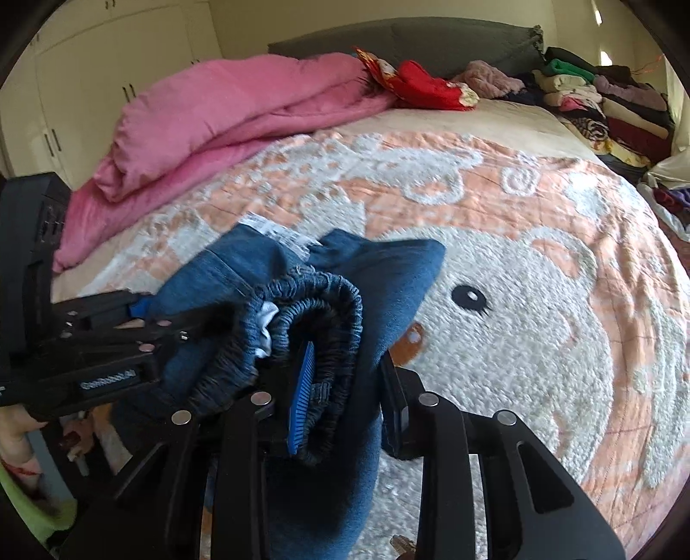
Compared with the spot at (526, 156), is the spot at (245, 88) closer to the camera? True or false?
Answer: False
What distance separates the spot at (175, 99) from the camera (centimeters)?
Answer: 35.0
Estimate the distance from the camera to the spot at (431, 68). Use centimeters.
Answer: 124.2
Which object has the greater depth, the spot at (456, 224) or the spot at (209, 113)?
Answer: spot at (209, 113)
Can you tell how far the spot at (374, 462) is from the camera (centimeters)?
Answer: 9.4
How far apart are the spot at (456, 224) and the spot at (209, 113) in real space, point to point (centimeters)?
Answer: 50.3
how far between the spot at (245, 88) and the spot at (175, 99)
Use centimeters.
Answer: 16.1
